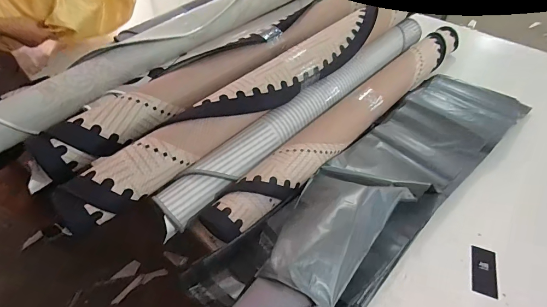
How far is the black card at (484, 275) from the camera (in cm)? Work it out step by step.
Endpoints: (484, 248), (484, 295)
Actual span ≈ 8.2 cm
Span in pixels = 295 - 248 = 47 px
Focal length ≈ 320 px
Distance from the camera = focal length · actual span / span in pixels = 320 · 8.2 / 47 = 55.8 cm
